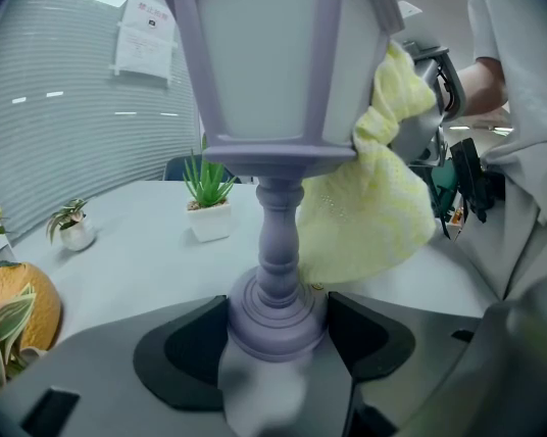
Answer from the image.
Of the surface at 280,241 and the lilac lantern-shaped lamp located at 278,79, the camera is farther from the surface at 280,241.
Comparing the surface at 242,234 and the surface at 305,307, the smaller distance from the camera belongs to the surface at 305,307.
The nearer to the camera, of the surface at 181,123 and the surface at 298,313, is the surface at 298,313.
The surface at 265,297 appears at a camera distance of 8.8 cm.
